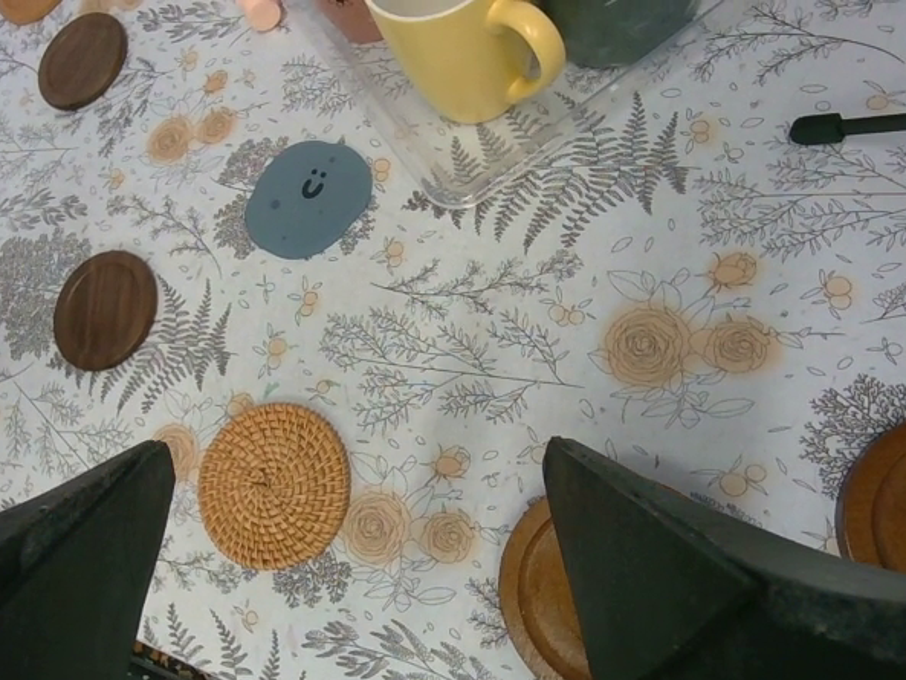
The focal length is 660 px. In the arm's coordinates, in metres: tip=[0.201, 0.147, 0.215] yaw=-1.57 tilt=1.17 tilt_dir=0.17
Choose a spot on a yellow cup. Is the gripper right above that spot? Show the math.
Yellow cup: at (460, 42)
Where the gripper would land: (515, 509)
Offset right in the picture ≈ 0.001 m
Offset up in the picture ≈ 0.221 m
Picture right, in the arm's axes = (cos(yaw), sin(yaw)) = (cos(-1.57), sin(-1.57)) = (0.001, -1.000)
Picture up, in the arm's axes = (-sin(yaw), cos(yaw)) = (1.000, 0.001)
Move = offset right × picture right + offset up × picture up = 0.001 × (0.001, -1.000) + 0.221 × (1.000, 0.001) = (0.221, -0.001) m
New position = tip + move = (0.201, 0.147) + (0.221, -0.001) = (0.422, 0.146) m
Length of the move = √(0.221² + (-0.001)²) = 0.221 m
Lined up (within 0.02 m)? 0.221 ≥ 0.02, so no
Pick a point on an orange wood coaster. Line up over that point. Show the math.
Orange wood coaster: at (537, 602)
Where the gripper would land: (515, 509)
Offset right in the picture ≈ 0.009 m
Offset up in the picture ≈ -0.045 m
Picture right, in the arm's axes = (cos(yaw), sin(yaw)) = (cos(-1.57), sin(-1.57)) = (0.001, -1.000)
Picture up, in the arm's axes = (-sin(yaw), cos(yaw)) = (1.000, 0.001)
Move = offset right × picture right + offset up × picture up = 0.009 × (0.001, -1.000) + (-0.045) × (1.000, 0.001) = (-0.045, -0.009) m
New position = tip + move = (0.201, 0.147) + (-0.045, -0.009) = (0.156, 0.138) m
Length of the move = √((-0.045)² + (-0.009)²) = 0.046 m
Lined up to begin with (within 0.02 m)? 0.046 ≥ 0.02, so no
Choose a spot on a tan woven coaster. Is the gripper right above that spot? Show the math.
Tan woven coaster: at (275, 465)
Where the gripper would land: (515, 509)
Offset right in the picture ≈ -0.137 m
Offset up in the picture ≈ 0.029 m
Picture right, in the arm's axes = (cos(yaw), sin(yaw)) = (cos(-1.57), sin(-1.57)) = (0.001, -1.000)
Picture up, in the arm's axes = (-sin(yaw), cos(yaw)) = (1.000, 0.001)
Move = offset right × picture right + offset up × picture up = -0.137 × (0.001, -1.000) + 0.029 × (1.000, 0.001) = (0.029, 0.137) m
New position = tip + move = (0.201, 0.147) + (0.029, 0.137) = (0.230, 0.284) m
Length of the move = √(0.029² + 0.137²) = 0.140 m
Lined up (within 0.02 m)? 0.140 ≥ 0.02, so no
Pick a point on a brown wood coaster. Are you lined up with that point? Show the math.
Brown wood coaster: at (104, 314)
Where the gripper would land: (515, 509)
Offset right in the picture ≈ -0.278 m
Offset up in the picture ≈ 0.143 m
Picture right, in the arm's axes = (cos(yaw), sin(yaw)) = (cos(-1.57), sin(-1.57)) = (0.001, -1.000)
Picture up, in the arm's axes = (-sin(yaw), cos(yaw)) = (1.000, 0.001)
Move = offset right × picture right + offset up × picture up = -0.278 × (0.001, -1.000) + 0.143 × (1.000, 0.001) = (0.143, 0.278) m
New position = tip + move = (0.201, 0.147) + (0.143, 0.278) = (0.344, 0.425) m
Length of the move = √(0.143² + 0.278²) = 0.313 m
Lined up (within 0.02 m)? 0.313 ≥ 0.02, so no
